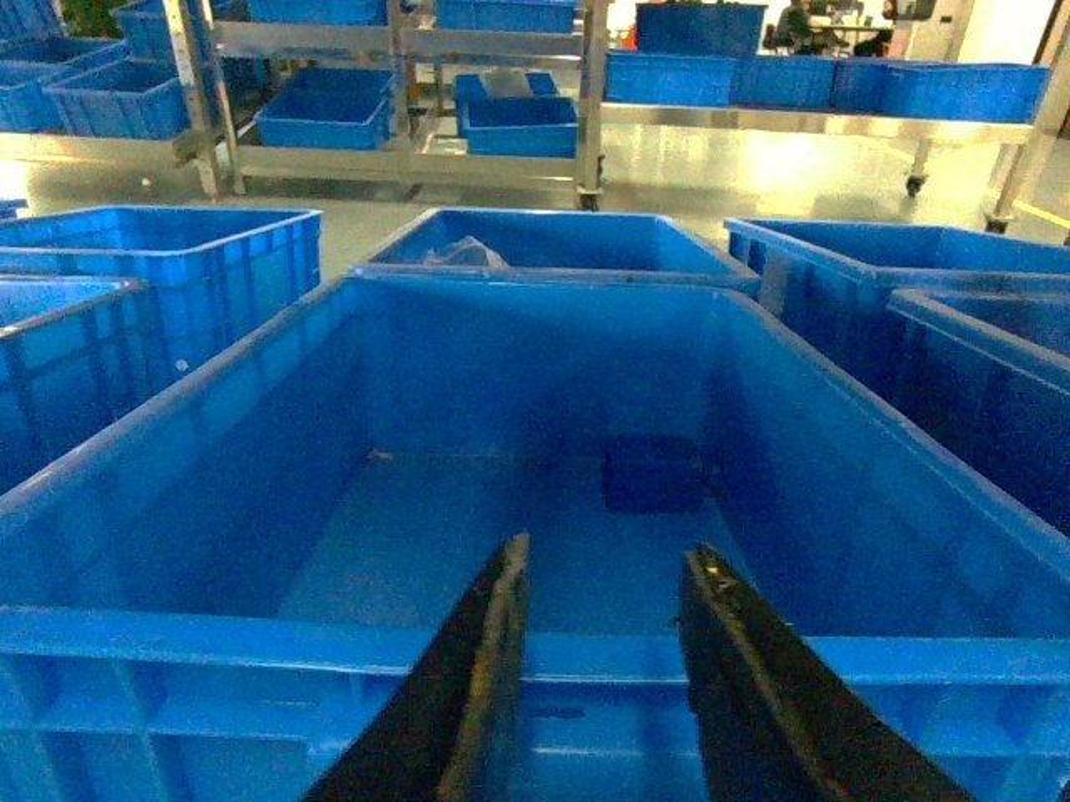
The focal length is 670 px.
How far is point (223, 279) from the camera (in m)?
0.683
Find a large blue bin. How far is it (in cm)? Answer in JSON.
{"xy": [79, 338], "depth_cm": 43.6}
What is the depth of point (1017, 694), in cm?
16.9
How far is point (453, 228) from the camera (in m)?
0.982
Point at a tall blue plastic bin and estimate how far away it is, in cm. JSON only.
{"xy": [689, 259], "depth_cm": 78.0}
